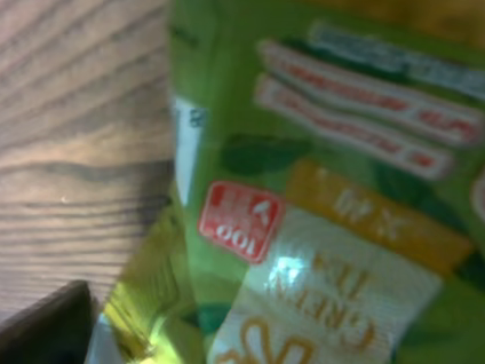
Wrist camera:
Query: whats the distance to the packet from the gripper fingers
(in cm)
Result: 4.5 cm
